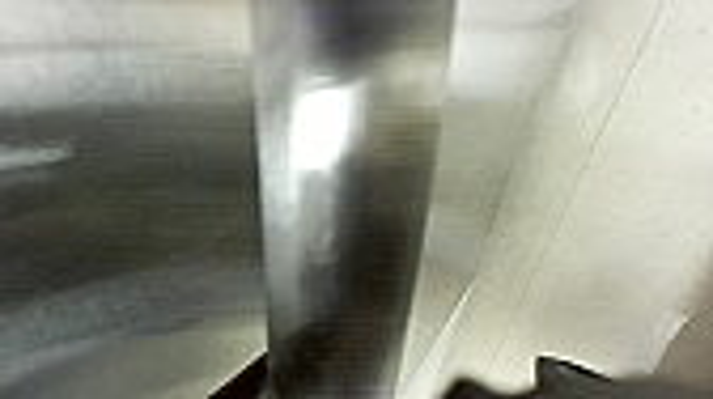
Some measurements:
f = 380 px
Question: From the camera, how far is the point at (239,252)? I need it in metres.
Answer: 0.169 m

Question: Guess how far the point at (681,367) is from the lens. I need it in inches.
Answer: 28.3 in

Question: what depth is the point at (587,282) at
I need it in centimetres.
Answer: 76.9 cm

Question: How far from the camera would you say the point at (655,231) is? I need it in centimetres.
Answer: 68.3 cm

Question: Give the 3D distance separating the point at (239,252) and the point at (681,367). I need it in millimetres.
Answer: 909 mm

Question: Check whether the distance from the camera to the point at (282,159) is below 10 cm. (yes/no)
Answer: yes

